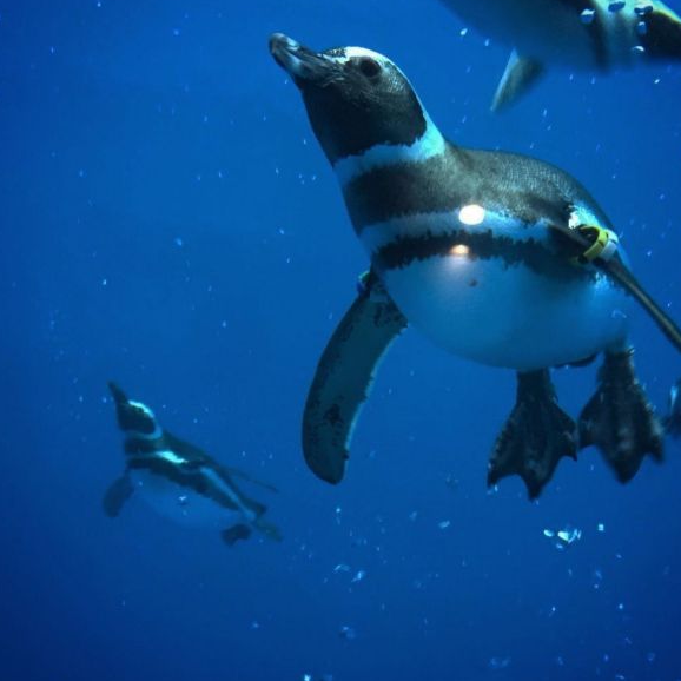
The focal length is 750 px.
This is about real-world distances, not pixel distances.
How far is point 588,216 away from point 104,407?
2296 cm

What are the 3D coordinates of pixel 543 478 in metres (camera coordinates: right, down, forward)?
(0.89, 0.60, 3.26)

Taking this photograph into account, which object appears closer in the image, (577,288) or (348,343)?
(577,288)

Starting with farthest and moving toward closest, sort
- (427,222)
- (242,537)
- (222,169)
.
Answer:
(222,169) → (242,537) → (427,222)

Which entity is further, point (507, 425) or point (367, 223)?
point (507, 425)

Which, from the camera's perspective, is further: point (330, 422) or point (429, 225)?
point (330, 422)

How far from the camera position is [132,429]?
30.4ft

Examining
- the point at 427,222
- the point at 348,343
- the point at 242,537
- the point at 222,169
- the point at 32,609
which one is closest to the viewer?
the point at 427,222

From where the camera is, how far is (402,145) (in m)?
2.24

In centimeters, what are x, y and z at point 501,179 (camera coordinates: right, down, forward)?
(53, -53, 243)

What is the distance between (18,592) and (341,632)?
10.2 meters

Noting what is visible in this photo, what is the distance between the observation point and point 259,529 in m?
9.88

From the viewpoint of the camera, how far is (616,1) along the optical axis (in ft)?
10.9

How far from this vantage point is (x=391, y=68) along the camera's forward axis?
225cm

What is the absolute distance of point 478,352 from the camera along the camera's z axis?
8.99 feet

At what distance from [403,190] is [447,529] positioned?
23.2m

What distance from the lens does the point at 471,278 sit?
2394 millimetres

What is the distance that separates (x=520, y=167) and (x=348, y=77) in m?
0.74

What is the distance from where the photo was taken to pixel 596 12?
3.34 meters

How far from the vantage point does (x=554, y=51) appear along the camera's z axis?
3.72 metres

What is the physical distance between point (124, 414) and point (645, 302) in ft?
25.2

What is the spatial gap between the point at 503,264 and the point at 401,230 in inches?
14.1

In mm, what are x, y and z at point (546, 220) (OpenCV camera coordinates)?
(666, -387, 2407)
